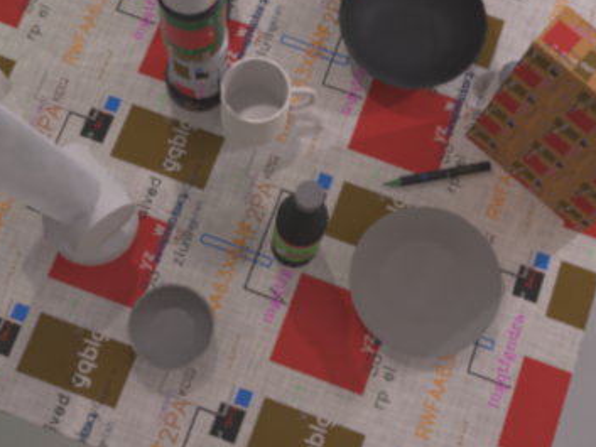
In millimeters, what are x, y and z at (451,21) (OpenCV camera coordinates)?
(208, -275, 1265)

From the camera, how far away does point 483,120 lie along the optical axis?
3.830ft

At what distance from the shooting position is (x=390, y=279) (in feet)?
3.860

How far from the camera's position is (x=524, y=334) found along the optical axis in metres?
1.175

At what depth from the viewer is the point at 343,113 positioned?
4.045 feet

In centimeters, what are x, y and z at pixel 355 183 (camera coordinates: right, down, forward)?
(7.5, -5.3, 121.0)

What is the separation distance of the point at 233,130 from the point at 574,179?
42.3cm

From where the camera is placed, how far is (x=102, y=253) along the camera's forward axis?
1125mm

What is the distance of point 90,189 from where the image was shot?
3.247 feet

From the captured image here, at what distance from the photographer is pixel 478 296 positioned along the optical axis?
1173 millimetres

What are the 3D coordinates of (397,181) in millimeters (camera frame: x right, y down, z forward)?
(129, -55, 1202)

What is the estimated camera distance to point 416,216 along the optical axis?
3.894 feet

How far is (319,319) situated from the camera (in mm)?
1160
